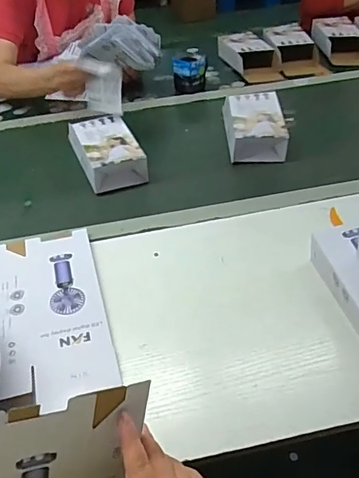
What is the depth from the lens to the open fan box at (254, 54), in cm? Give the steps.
Opposite edges: (218, 56), (277, 56)
Real size parallel to the image plane ≈ 14.6 cm
Size in the image = 277 − 218 = 59 px
Focal length ≈ 460 px
Depth = focal length × real size ÷ size in the image = 460 × 14.6 ÷ 59 = 113.8 cm
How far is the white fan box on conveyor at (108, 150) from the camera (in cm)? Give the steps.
Opposite edges: (99, 117), (116, 190)
Real size parallel to the image plane ≈ 14.0 cm
Size in the image = √((116 − 99)² + (190 − 117)²) = 75 px
Depth = focal length × real size ÷ size in the image = 460 × 14.0 ÷ 75 = 85.9 cm
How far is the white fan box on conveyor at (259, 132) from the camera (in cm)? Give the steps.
Opposite edges: (256, 92), (256, 163)
Real size parallel to the image plane ≈ 13.2 cm
Size in the image = 163 − 92 = 71 px
Depth = focal length × real size ÷ size in the image = 460 × 13.2 ÷ 71 = 85.5 cm
